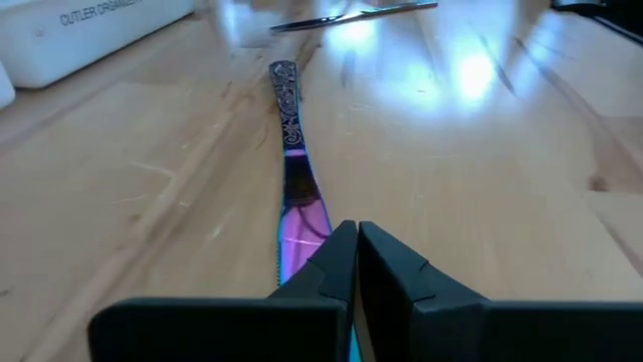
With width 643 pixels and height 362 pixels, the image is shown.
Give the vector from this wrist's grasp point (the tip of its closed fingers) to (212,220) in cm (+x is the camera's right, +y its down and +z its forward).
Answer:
(-5.8, -0.4, 3.0)

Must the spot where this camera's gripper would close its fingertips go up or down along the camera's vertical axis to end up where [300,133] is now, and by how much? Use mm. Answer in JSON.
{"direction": "up", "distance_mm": 48}

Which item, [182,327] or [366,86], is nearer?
[182,327]

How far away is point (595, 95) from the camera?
0.795ft

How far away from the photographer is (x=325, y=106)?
22.6 centimetres

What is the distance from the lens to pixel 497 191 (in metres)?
0.159

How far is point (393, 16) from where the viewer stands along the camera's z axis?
0.399m

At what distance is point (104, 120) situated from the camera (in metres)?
0.203

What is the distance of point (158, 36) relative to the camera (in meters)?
0.337

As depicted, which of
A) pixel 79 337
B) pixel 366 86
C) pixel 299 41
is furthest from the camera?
pixel 299 41

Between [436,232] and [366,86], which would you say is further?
[366,86]

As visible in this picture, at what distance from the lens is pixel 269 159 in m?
0.175

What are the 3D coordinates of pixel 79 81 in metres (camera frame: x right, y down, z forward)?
(-0.190, -0.080, 0.249)

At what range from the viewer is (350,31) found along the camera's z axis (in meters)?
0.354

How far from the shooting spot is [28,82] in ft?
0.701

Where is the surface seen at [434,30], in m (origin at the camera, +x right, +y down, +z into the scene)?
(0.121, -0.169, 0.354)

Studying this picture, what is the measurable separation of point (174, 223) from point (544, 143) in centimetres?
20.7

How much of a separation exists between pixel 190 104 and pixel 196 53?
0.106 metres

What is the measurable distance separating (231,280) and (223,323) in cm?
8.8

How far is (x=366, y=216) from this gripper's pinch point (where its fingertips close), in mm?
37

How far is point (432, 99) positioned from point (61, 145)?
0.773ft

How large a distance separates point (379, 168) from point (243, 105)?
109 millimetres

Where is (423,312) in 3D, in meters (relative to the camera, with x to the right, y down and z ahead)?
(0.016, 0.021, 0.053)

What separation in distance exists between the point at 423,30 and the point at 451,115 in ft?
0.617

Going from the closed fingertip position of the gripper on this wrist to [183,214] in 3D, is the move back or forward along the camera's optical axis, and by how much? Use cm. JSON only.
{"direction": "forward", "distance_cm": 3.1}

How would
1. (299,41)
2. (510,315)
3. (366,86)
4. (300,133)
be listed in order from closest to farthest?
(510,315), (300,133), (366,86), (299,41)

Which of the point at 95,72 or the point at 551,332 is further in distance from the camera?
the point at 95,72
